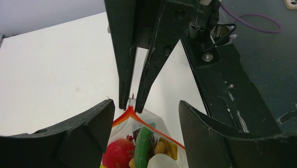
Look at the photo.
L/R of the orange zipper at pixel [130, 112] w.r.t. gripper: left
